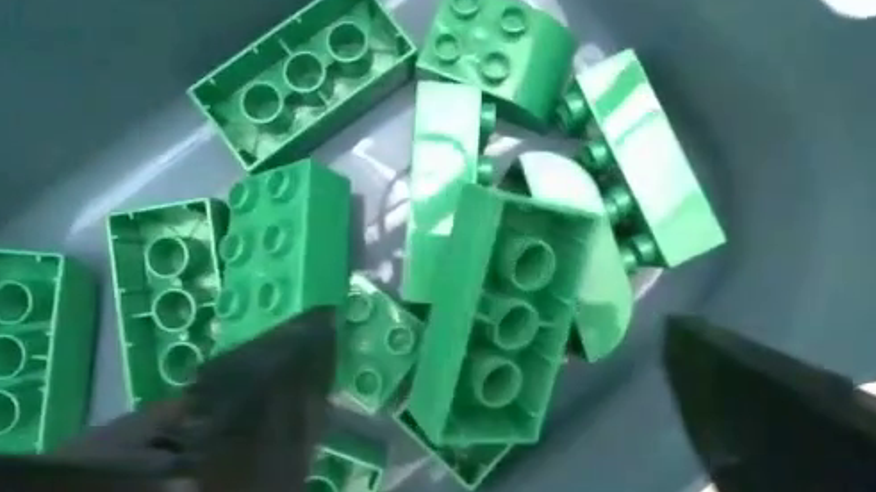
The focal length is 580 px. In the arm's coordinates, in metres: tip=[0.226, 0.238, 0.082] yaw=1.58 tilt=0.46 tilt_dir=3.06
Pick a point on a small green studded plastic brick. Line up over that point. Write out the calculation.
Small green studded plastic brick: at (18, 352)
Where the gripper would land: (503, 335)
Offset right in the image ≈ -0.136 m
Offset up in the image ≈ -0.008 m
Image right, in the arm's axes = (cos(yaw), sin(yaw)) = (cos(1.58), sin(1.58)) = (-0.009, 1.000)
Image up, in the arm's axes = (-sin(yaw), cos(yaw)) = (-1.000, -0.009)
Move = offset right · image right + offset up · image up = -0.136 · (-0.009, 1.000) + (-0.008) · (-1.000, -0.009) = (0.009, -0.136) m
Goal = tip + move = (0.226, 0.238) + (0.009, -0.136) = (0.235, 0.102) m
Distance to move = √(0.009² + (-0.136)²) = 0.136 m
Lined up before moving (within 0.02 m)? 0.136 ≥ 0.02, so no
